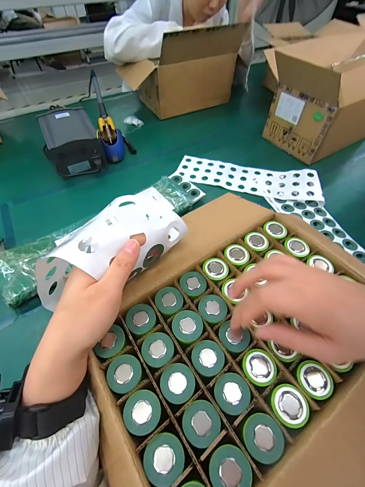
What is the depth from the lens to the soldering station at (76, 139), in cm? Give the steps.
Edge pixels: (60, 108), (81, 175)
Real size parallel to the image plane ≈ 19.2 cm
Apparent size = sqrt((81 - 60)^2 + (175 - 108)^2) = 70 px
Focal length ≈ 230 px
Distance from the camera = focal length * real size / apparent size = 230 * 19.2 / 70 = 63.1 cm
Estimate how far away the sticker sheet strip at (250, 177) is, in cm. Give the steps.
Edge pixels: (177, 171), (321, 187)
Real size parallel to the image plane ≈ 39.8 cm
Apparent size = sqrt((321 - 177)^2 + (187 - 171)^2) = 145 px
Distance from the camera = focal length * real size / apparent size = 230 * 39.8 / 145 = 63.1 cm
